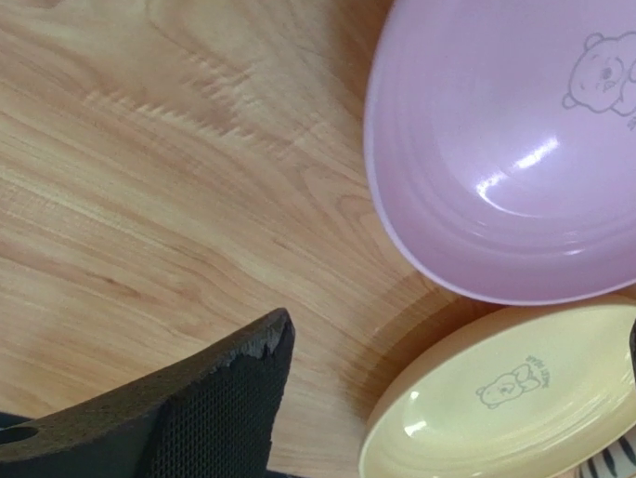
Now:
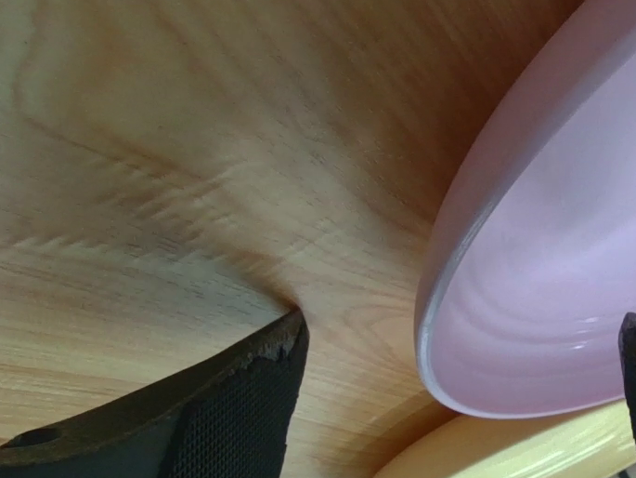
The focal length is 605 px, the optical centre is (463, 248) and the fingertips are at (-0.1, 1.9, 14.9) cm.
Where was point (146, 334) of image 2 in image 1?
[206, 197]
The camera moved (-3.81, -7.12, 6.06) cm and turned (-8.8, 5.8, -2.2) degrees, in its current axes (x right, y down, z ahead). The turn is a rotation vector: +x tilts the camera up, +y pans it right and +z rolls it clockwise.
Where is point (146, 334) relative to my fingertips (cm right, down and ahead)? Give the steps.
Match in image 1: (206, 197)
Lens distortion: small
Corrected for the turn = (206, 197) rotated by (8.8, -5.8, 2.2) degrees = (126, 84)
Shift in y = 84 − 334 = -250 px
Pixels from centre = 84 − 248 = -164 px
Depth = (focal length × move down − pixels from centre × move ahead) / shift = (605 × (-7.12) − (-164) × 6.06) / (-250) = (-4307.6 − (-993.84)) / (-250) = -3313.76 / (-250) = 13.3 cm
Right of the camera = (x − centre x) × depth / focal length = (146 − 463) × 13.3 / 605 = -7.0 cm
Down from the camera = (y − centre y) × depth / focal length = (334 − 248) × 13.3 / 605 = 1.9 cm
Offset = (right, down, depth) − fingertips = (-7.0, 1.9, 13.3) − (-0.1, 1.9, 14.9) = (-6.9, 0.0, -1.6) cm
Would the fingertips close on that exact spot? no
